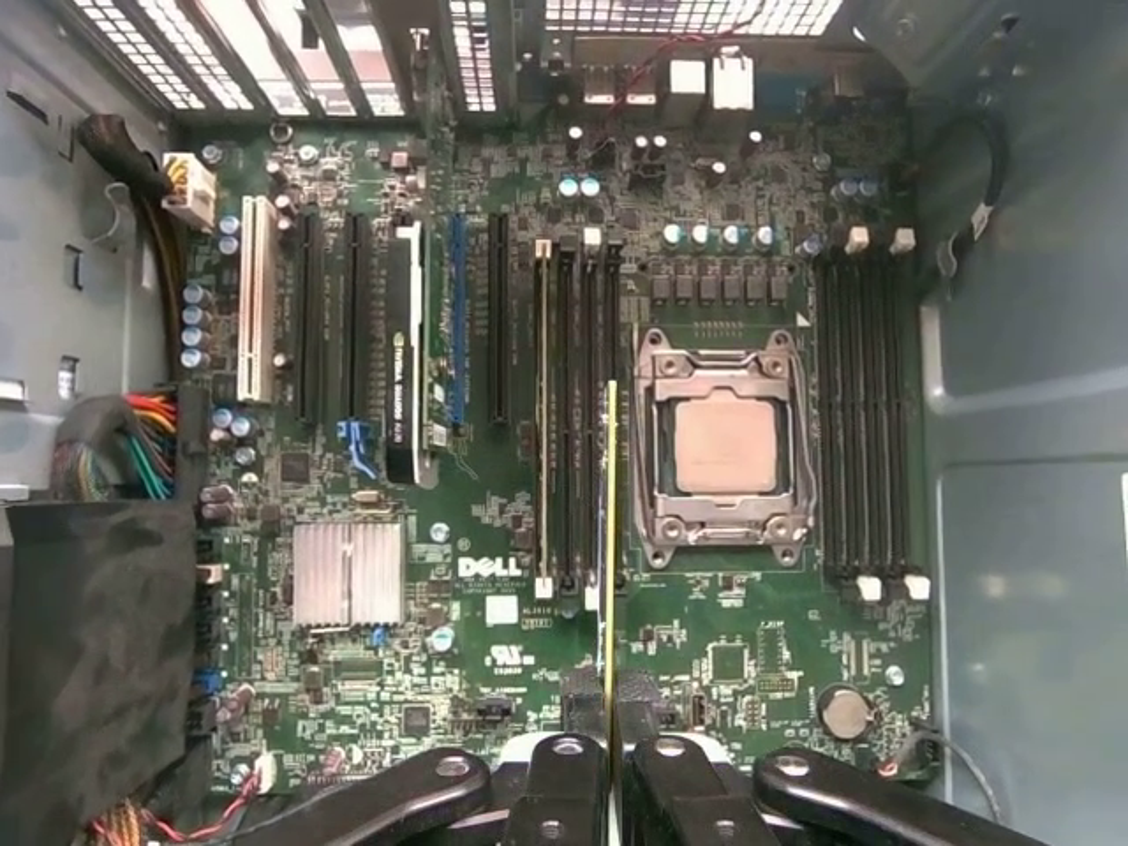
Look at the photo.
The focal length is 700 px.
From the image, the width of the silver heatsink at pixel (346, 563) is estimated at 1.7 inches.
